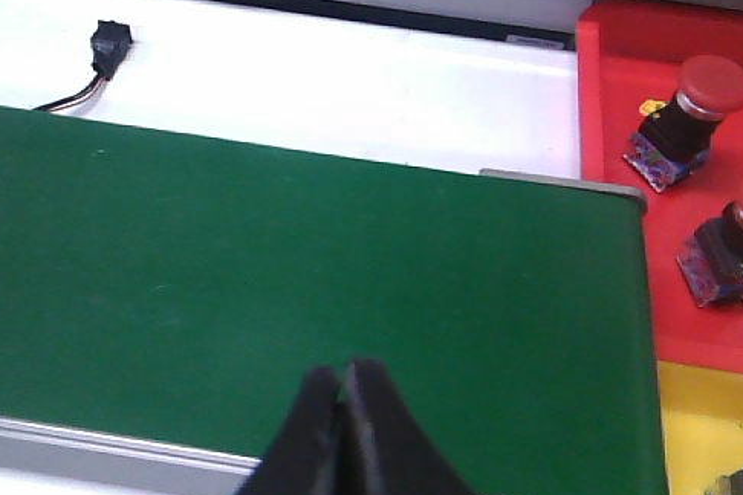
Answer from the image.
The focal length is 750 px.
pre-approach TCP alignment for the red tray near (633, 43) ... Right 186 millimeters / up 4 millimeters.
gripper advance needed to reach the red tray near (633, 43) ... 404 millimeters.
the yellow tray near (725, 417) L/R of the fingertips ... Right.
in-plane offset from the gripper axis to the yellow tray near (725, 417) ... Right 180 millimeters / down 145 millimeters.
